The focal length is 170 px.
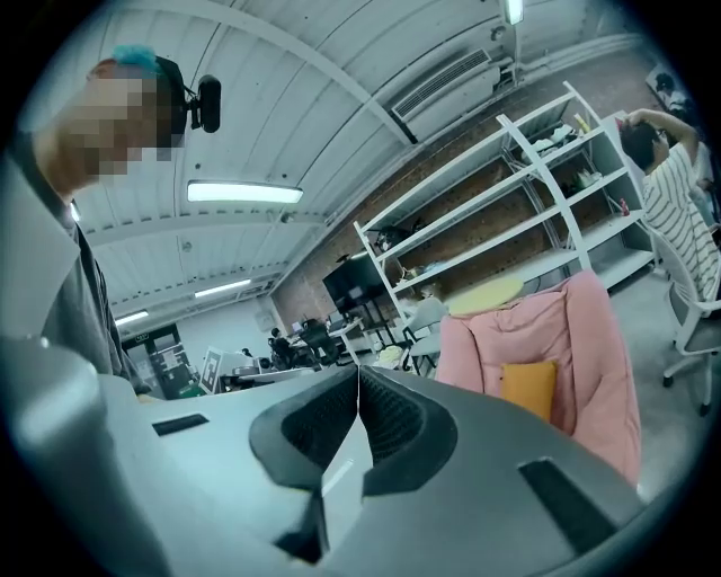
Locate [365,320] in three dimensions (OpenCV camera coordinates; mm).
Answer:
(78, 693, 3299)

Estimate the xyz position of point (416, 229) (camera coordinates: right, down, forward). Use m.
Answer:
(0.624, -0.640, 1.848)

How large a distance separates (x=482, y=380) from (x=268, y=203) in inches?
119.66

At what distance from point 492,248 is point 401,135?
1.87 metres

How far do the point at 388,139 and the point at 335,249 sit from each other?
2.23m

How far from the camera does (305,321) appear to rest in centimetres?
282.7

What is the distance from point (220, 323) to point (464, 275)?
610.4 cm

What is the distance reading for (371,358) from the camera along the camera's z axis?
316.6cm

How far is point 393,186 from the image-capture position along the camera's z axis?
2422 mm

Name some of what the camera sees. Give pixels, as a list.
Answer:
- pillow [530,388]
- seat [597,362]

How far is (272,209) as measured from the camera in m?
2.43

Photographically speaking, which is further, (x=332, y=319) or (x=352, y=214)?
(x=332, y=319)

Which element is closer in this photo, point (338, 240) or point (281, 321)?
point (338, 240)

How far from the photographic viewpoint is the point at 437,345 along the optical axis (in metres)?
1.45

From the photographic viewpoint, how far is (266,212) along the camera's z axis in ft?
7.91

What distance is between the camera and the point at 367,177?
269.8cm

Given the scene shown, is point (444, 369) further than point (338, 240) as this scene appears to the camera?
No

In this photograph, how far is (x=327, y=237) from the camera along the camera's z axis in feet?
11.60
